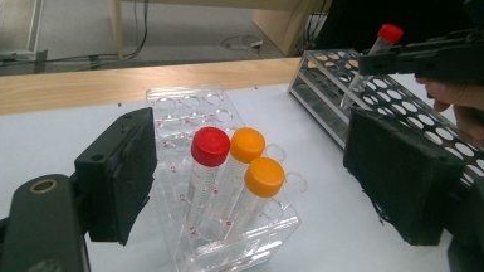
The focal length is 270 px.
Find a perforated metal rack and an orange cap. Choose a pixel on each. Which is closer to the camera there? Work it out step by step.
Perforated metal rack: at (327, 71), depth ≈ 35.3 cm
Orange cap: at (265, 174), depth ≈ 14.9 cm
Depths: 14.9 < 35.3
Closer to the camera: orange cap
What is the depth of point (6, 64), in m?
1.35
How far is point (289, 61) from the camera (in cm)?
54.9
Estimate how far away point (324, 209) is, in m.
0.29
